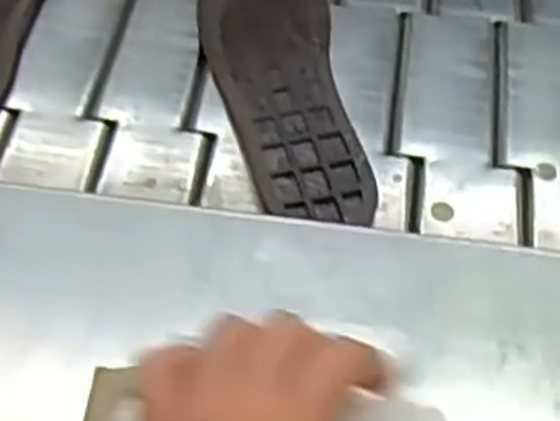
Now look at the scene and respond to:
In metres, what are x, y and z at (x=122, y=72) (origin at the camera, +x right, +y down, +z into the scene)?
(-0.105, -0.093, 0.615)

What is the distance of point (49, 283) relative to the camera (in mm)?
474

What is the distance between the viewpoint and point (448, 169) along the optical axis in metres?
0.572

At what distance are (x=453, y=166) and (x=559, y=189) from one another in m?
0.063

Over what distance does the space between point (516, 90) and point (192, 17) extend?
224 millimetres

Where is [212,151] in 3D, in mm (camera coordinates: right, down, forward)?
(-42, -37, 581)

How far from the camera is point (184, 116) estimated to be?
596mm

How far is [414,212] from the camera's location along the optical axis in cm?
55.4

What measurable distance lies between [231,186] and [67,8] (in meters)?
0.198

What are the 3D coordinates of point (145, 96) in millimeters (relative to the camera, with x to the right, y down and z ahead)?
(-88, -75, 604)

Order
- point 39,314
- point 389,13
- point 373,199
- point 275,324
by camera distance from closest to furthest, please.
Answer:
point 275,324, point 39,314, point 373,199, point 389,13

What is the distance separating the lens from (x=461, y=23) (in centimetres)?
64.4

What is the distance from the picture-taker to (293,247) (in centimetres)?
48.6

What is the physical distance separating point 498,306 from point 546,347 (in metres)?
0.029

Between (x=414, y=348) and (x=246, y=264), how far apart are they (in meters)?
0.094

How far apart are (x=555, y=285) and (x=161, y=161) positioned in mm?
242

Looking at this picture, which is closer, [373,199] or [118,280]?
[118,280]

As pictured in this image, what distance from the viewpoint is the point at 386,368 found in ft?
1.168

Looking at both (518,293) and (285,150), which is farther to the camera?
(285,150)

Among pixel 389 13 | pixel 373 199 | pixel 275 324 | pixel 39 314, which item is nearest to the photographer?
pixel 275 324

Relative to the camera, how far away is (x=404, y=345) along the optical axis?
1.497 ft

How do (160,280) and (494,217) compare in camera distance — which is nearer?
(160,280)

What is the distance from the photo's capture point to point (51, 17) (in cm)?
64.1
